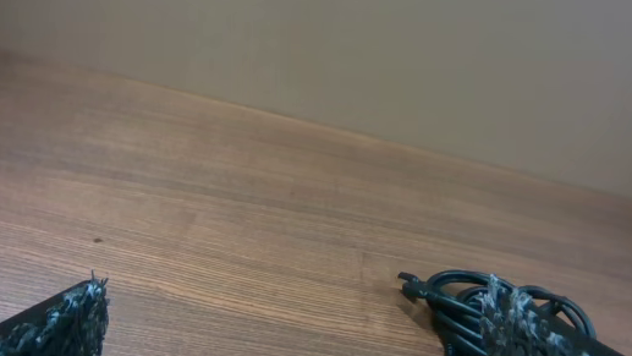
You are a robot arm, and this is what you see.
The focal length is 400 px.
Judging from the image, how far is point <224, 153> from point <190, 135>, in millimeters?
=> 56
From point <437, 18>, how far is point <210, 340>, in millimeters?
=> 492
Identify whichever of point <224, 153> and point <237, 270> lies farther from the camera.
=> point <224, 153>
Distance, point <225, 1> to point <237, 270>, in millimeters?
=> 390
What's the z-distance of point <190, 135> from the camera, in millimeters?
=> 494
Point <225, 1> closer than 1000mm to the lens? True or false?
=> true
